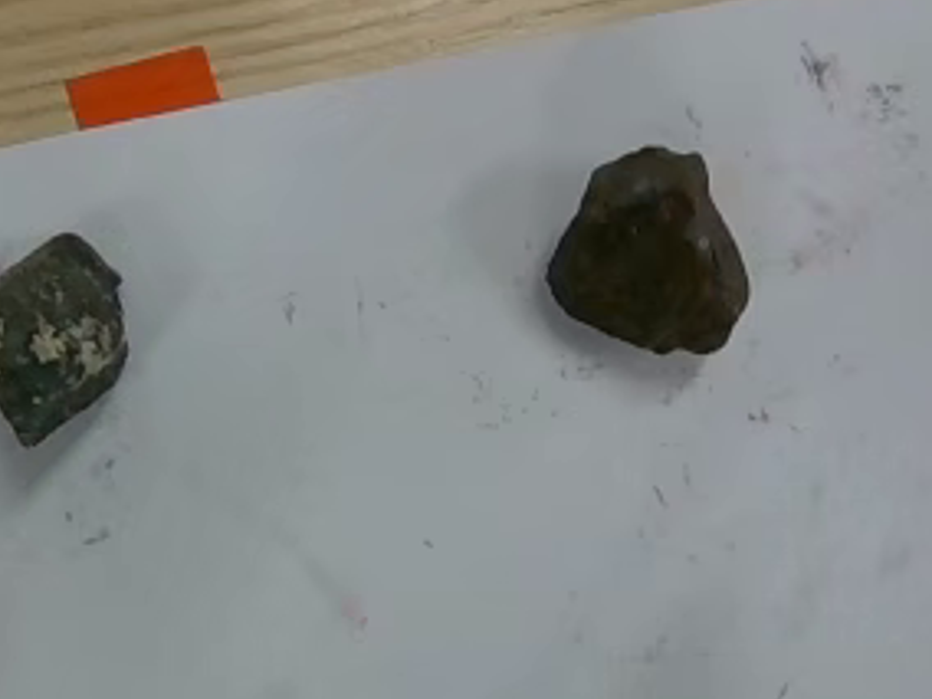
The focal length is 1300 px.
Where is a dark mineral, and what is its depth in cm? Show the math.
Location: (651, 274)
Endpoints: (621, 340), (705, 166)
Size in pixels = √((705 - 621)² + (340 - 166)²) = 193 px
True size ≈ 2.5 cm
Distance = focal length · true size / size in pixels = 1300 · 2.5 / 193 = 16.8 cm
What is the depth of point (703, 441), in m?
0.18
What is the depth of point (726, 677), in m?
0.18
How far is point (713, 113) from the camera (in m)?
0.18
